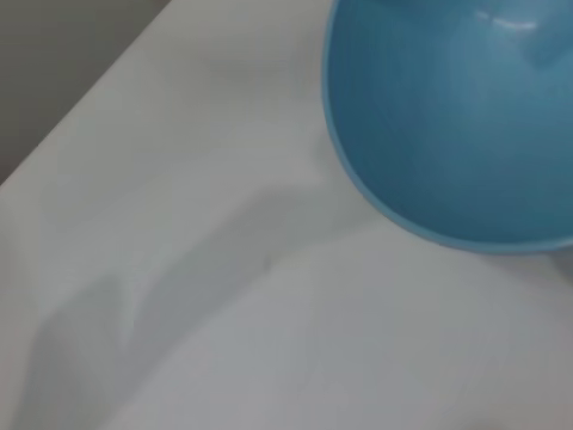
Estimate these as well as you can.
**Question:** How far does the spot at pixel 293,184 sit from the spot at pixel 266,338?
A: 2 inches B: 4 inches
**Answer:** B

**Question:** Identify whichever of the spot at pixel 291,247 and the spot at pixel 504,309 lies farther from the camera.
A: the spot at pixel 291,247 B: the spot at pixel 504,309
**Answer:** A

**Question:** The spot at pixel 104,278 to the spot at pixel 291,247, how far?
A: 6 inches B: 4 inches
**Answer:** A

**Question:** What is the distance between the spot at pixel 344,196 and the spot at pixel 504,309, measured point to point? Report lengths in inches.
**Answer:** 5 inches

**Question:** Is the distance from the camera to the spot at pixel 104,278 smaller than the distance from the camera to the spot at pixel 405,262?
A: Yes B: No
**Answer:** B

